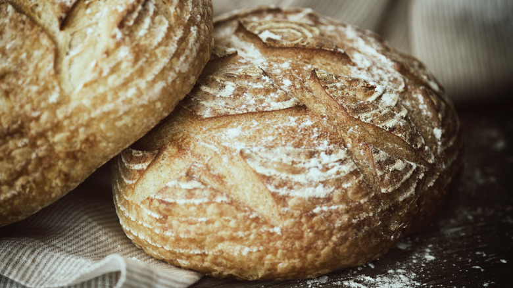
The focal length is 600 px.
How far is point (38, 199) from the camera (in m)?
0.342
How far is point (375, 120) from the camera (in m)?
0.361
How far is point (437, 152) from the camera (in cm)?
38.9
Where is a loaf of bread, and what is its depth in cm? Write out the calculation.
Pixel: (291, 152)
Opposite edges: (118, 210), (446, 100)
Size in pixels = √((446 − 118)² + (210 − 100)²) = 346 px
Actual size ≈ 20.5 cm
Depth = focal length × actual size ÷ size in pixels = 600 × 20.5 ÷ 346 = 35.5 cm
